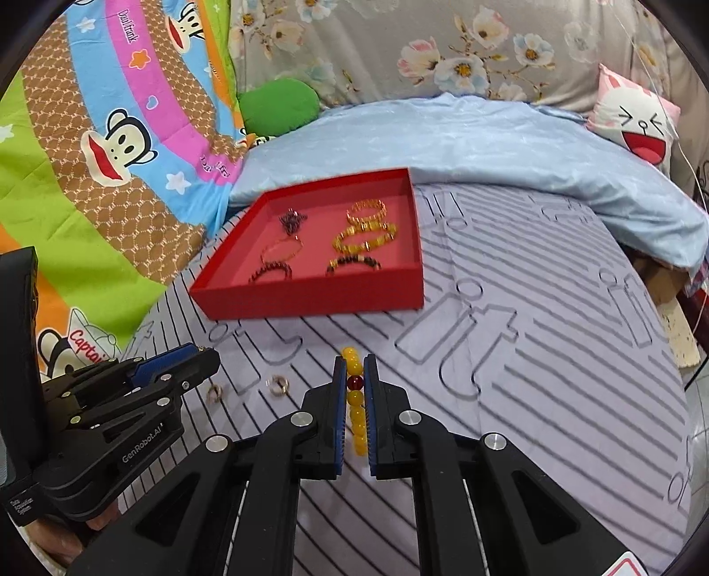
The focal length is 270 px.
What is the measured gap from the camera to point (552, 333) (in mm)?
187

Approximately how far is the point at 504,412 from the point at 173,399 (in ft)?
0.66

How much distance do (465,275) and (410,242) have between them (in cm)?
8.1

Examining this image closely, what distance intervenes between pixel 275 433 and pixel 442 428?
4.9cm

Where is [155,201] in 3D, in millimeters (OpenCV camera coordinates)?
(-394, -190, 410)

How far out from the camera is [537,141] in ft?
1.50

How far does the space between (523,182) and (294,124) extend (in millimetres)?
886

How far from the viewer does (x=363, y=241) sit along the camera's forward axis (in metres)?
0.33

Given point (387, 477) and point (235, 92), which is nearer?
point (387, 477)

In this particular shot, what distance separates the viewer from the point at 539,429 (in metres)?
0.14

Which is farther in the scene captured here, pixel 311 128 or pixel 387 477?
pixel 311 128

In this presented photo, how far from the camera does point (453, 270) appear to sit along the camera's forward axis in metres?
0.27

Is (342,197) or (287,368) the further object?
(342,197)

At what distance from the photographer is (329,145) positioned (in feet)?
1.93

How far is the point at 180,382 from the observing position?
126 mm

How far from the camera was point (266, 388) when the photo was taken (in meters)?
0.22

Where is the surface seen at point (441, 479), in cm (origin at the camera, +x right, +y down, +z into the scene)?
(2.1, 4.3, 5.3)

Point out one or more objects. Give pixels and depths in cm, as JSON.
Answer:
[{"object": "shallow red cardboard tray", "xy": [310, 294], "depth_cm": 23.5}]
